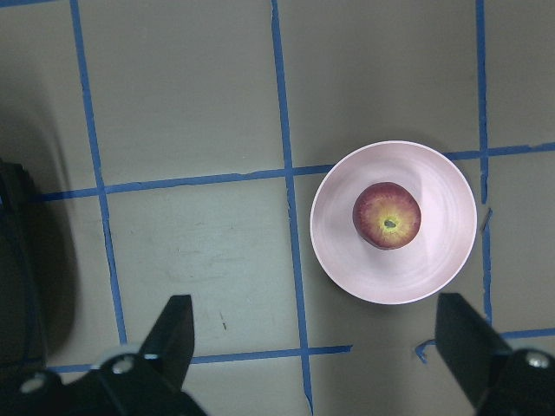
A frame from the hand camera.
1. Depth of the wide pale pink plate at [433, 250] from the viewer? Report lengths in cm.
51
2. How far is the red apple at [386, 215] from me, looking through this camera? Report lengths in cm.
44
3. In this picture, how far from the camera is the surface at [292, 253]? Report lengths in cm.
52
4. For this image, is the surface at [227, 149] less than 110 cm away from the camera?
yes
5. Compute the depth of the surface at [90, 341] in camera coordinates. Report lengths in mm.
544
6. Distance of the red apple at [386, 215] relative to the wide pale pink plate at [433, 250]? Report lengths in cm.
11
